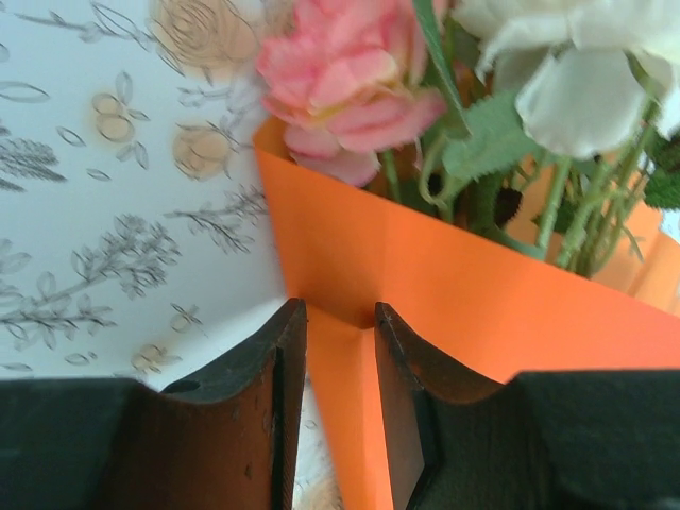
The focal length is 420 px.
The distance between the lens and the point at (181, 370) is 14.0 centimetres.
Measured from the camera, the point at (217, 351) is 14.6 centimetres away.
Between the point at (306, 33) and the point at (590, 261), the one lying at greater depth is the point at (590, 261).
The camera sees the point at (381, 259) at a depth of 14.9 centimetres.
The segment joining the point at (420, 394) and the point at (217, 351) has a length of 9.6 centimetres.
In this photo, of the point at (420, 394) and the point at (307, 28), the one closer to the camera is the point at (420, 394).
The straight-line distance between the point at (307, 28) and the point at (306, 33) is 0.3 centimetres.
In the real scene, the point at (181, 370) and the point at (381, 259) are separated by 7.9 centimetres, point to point.
